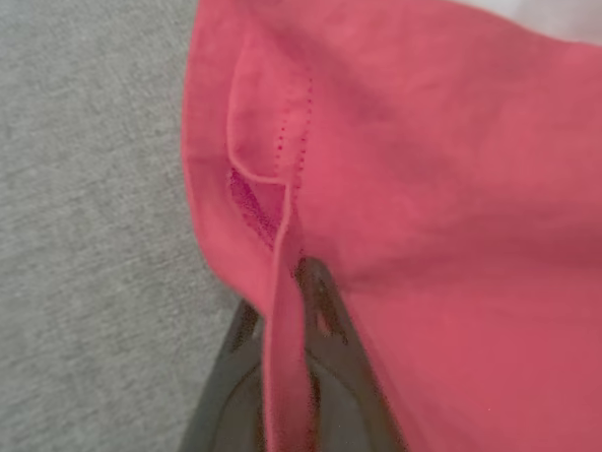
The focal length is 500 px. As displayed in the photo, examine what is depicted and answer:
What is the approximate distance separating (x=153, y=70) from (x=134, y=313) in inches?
2.41

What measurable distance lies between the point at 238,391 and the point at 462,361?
41 mm

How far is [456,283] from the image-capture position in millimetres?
93

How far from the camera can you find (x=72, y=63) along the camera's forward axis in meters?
0.123

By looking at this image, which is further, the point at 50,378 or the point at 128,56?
the point at 128,56

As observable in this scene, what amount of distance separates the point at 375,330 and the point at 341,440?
30mm

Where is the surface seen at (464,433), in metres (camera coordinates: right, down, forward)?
(0.027, 0.034, 0.082)

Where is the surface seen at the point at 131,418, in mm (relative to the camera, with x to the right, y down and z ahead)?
(-31, 35, 89)

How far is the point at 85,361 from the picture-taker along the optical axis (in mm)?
93

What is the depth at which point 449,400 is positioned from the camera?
85 millimetres

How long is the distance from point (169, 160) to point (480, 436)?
0.082 meters

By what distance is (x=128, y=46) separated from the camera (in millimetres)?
125

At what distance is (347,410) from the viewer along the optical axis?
6.9 centimetres

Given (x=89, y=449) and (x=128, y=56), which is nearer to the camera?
(x=89, y=449)

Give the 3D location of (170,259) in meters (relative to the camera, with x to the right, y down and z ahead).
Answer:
(-0.027, 0.007, 0.101)

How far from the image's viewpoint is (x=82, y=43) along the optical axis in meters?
0.126

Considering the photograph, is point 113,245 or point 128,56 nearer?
point 113,245

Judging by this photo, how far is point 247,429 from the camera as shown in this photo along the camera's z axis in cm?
6.7

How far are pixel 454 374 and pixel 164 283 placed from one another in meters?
0.057

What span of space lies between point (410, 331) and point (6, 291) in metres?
0.080

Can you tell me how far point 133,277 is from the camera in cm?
9.9
